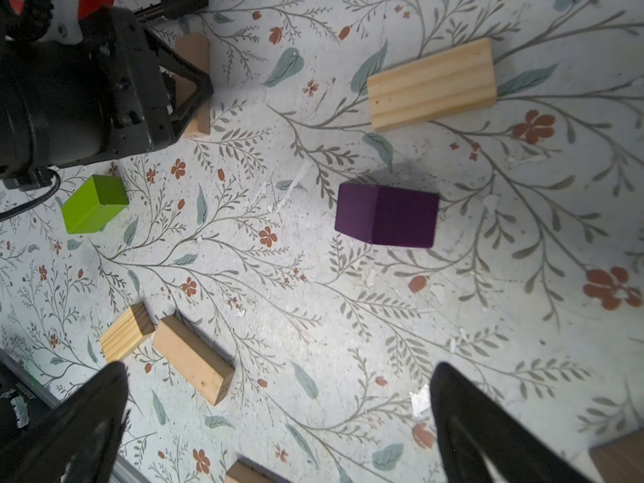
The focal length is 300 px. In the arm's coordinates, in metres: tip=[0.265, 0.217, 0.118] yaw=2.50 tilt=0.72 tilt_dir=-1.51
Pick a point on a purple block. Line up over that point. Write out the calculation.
Purple block: at (386, 215)
Going straight down, the gripper lands at: (362, 301)
Gap right in the image ≈ 0.019 m
Gap up in the image ≈ 0.049 m
Image right, in the arm's axes = (cos(yaw), sin(yaw)) = (cos(2.50), sin(2.50)) = (-0.801, 0.598)
Image up, in the arm's axes = (-sin(yaw), cos(yaw)) = (-0.598, -0.801)
Move = gap right × image right + gap up × image up = 0.019 × (-0.801, 0.598) + 0.049 × (-0.598, -0.801) = (-0.045, -0.028) m
New position = tip + move = (0.265, 0.217) + (-0.045, -0.028) = (0.220, 0.189) m
Length of the move = √((-0.045)² + (-0.028)²) = 0.053 m
Lined up to begin with (within 0.02 m)? 0.053 ≥ 0.02, so no
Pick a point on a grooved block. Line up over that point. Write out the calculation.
Grooved block: at (431, 84)
Going straight down, the gripper lands at: (362, 301)
Gap right in the image ≈ 0.042 m
Gap up in the image ≈ 0.114 m
Image right, in the arm's axes = (cos(yaw), sin(yaw)) = (cos(2.50), sin(2.50)) = (-0.801, 0.598)
Image up, in the arm's axes = (-sin(yaw), cos(yaw)) = (-0.598, -0.801)
Move = gap right × image right + gap up × image up = 0.042 × (-0.801, 0.598) + 0.114 × (-0.598, -0.801) = (-0.102, -0.066) m
New position = tip + move = (0.265, 0.217) + (-0.102, -0.066) = (0.163, 0.151) m
Length of the move = √((-0.102)² + (-0.066)²) = 0.121 m
Lined up to begin with (within 0.02 m)? 0.121 ≥ 0.02, so no
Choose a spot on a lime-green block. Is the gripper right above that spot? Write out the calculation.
Lime-green block: at (95, 203)
Going straight down, the gripper lands at: (362, 301)
Gap right in the image ≈ -0.233 m
Gap up in the image ≈ 0.063 m
Image right, in the arm's axes = (cos(yaw), sin(yaw)) = (cos(2.50), sin(2.50)) = (-0.801, 0.598)
Image up, in the arm's axes = (-sin(yaw), cos(yaw)) = (-0.598, -0.801)
Move = gap right × image right + gap up × image up = -0.233 × (-0.801, 0.598) + 0.063 × (-0.598, -0.801) = (0.149, -0.190) m
New position = tip + move = (0.265, 0.217) + (0.149, -0.190) = (0.414, 0.027) m
Length of the move = √(0.149² + (-0.190)²) = 0.241 m
Lined up (within 0.02 m)? 0.241 ≥ 0.02, so no
